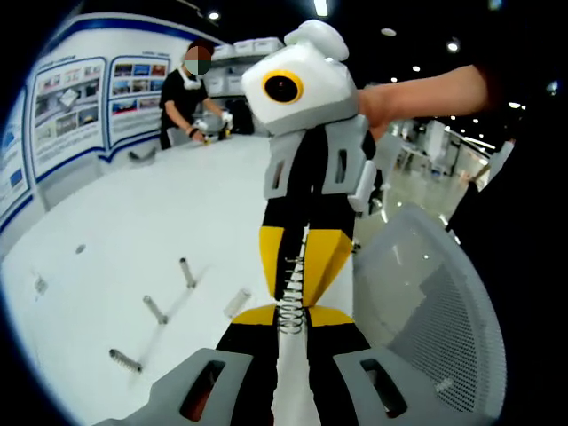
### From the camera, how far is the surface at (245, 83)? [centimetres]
10.4 centimetres.

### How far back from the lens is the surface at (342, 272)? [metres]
0.321 metres.

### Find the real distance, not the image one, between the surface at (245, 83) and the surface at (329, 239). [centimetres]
11.6 centimetres.

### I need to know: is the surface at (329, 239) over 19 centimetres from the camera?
No.

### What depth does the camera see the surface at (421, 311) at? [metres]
0.177 metres.

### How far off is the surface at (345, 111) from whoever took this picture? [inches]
4.4 inches.

